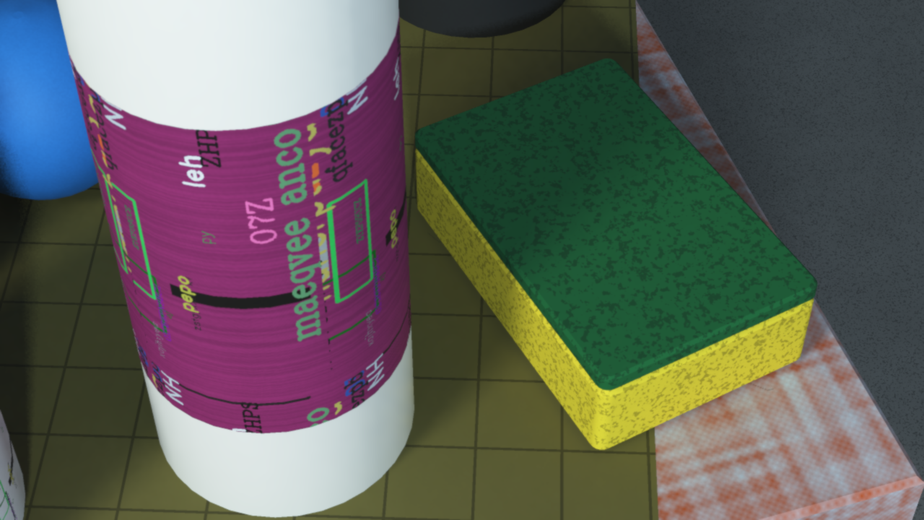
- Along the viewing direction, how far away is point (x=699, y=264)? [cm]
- 48.8 cm
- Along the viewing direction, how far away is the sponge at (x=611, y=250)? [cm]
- 49.1 cm
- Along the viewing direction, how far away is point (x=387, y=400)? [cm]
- 46.0 cm
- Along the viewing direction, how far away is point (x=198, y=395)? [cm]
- 43.6 cm
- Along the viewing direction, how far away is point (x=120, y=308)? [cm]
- 52.3 cm
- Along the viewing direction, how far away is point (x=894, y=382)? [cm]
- 129.5 cm
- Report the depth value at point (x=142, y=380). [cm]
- 50.4 cm
